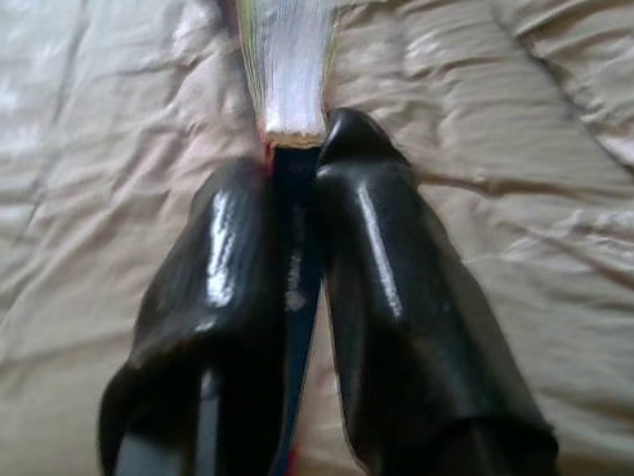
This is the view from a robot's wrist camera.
- camera depth of the spot at pixel <369, 99>: 22.8 in.
- lens-to-spot at pixel <290, 79> distance: 3.9 in.
- the spot at pixel <36, 359> depth estimate: 15.7 in.
- the spot at pixel <83, 177> distance to camera: 20.8 in.
- measured depth of the spot at pixel <52, 419>: 14.5 in.
- farther target (the spot at pixel <514, 93>, the spot at pixel <281, 72>): The spot at pixel <514, 93>.
- Distance (the spot at pixel <83, 177>, the spot at pixel <514, 93>): 18.7 in.
